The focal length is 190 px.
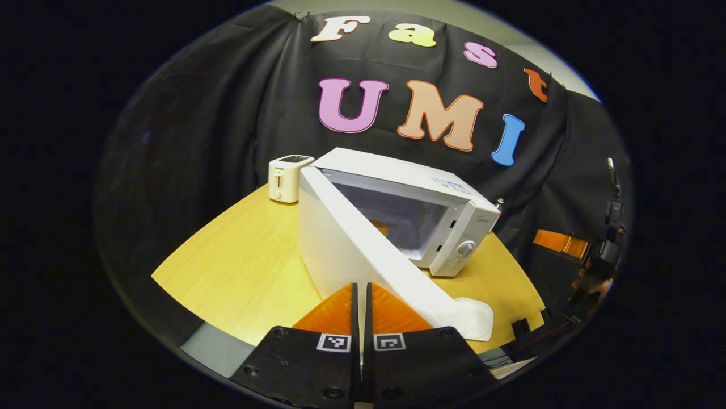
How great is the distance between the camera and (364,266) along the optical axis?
0.147m

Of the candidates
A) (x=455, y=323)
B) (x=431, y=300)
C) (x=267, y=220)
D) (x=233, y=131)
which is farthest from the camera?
(x=233, y=131)

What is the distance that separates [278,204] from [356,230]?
53.8cm

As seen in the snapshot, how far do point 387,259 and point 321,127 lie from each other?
0.807m

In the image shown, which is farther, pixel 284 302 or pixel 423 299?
pixel 284 302

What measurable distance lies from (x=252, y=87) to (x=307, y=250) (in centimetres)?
92.1

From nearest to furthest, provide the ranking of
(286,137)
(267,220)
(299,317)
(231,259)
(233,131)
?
(299,317) < (231,259) < (267,220) < (233,131) < (286,137)

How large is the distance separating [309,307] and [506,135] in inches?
40.50

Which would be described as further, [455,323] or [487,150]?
[487,150]

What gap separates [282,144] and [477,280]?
3.402 feet

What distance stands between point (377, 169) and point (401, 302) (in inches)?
12.53

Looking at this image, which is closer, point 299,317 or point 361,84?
point 299,317

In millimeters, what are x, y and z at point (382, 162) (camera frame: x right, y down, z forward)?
(50, -136, 455)

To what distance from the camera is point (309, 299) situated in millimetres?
304

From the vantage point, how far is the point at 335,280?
8.35 inches

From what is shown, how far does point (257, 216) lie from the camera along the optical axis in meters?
0.519

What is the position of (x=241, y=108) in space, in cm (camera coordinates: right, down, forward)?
(-57.7, -54.1, 59.0)

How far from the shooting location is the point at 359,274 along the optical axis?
156mm

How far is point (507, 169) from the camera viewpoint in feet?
2.174

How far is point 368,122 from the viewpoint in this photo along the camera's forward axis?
714 millimetres

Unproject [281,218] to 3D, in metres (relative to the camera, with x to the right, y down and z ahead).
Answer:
(-0.263, 0.037, 0.540)

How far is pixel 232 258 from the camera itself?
1.107ft

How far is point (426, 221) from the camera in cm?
45.8
